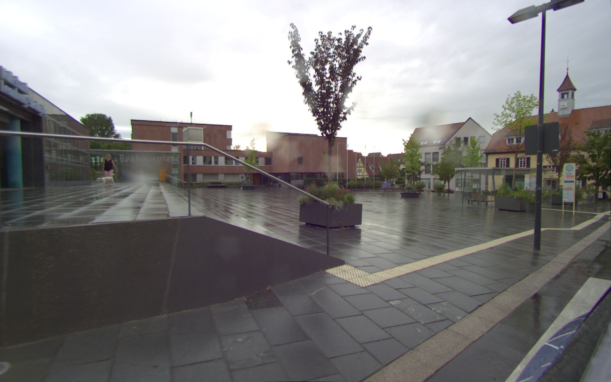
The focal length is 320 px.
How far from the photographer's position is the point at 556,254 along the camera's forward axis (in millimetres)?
7278

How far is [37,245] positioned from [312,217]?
25.6ft

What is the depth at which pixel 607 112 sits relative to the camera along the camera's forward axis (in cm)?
4290

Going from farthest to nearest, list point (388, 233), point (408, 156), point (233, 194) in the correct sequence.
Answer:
point (233, 194), point (408, 156), point (388, 233)

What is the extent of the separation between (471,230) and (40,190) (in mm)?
17577

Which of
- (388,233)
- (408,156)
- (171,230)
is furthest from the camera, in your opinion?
(408,156)

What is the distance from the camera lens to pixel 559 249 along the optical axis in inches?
317

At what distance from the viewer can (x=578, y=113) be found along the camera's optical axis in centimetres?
4560

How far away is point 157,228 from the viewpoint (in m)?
3.62

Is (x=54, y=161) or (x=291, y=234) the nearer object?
(x=291, y=234)

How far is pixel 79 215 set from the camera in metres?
3.94

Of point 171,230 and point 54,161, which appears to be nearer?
point 171,230

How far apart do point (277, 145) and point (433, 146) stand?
41.2 meters

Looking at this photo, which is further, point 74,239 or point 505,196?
point 505,196

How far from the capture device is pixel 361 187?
57761 mm

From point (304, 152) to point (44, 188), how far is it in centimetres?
4617

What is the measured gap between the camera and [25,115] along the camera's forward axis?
1313 centimetres

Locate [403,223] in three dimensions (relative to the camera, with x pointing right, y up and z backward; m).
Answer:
(3.79, -1.31, -11.69)

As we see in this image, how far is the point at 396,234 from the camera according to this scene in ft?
28.8

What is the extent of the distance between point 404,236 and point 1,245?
7941mm

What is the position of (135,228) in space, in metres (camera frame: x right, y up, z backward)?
(-1.86, -0.44, -3.53)

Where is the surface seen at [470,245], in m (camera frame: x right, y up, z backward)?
(4.22, -1.40, -7.88)

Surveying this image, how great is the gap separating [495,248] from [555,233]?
16.2 ft
